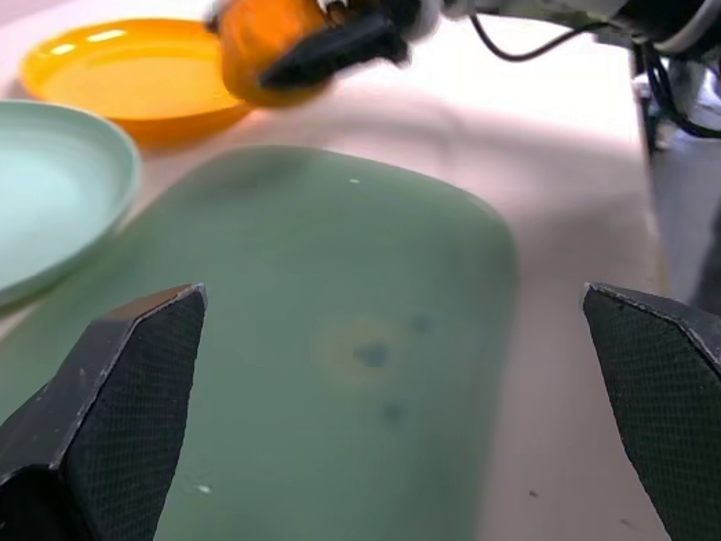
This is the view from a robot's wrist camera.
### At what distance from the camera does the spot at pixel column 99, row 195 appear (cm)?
31.2 centimetres

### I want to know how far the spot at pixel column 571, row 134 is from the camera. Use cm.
43.1 centimetres

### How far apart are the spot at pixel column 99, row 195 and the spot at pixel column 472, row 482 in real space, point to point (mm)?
253 millimetres

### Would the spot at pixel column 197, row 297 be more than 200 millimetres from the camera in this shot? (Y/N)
N

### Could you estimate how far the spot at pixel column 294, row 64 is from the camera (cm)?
29.0 centimetres

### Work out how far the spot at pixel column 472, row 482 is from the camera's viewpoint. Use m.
0.207 metres

